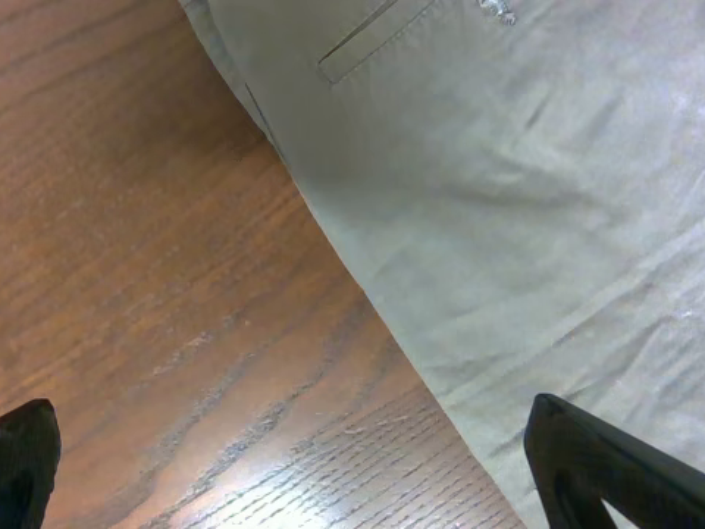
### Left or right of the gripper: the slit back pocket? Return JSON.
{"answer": "right"}

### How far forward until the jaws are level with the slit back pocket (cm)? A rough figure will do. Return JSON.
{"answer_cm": 14}

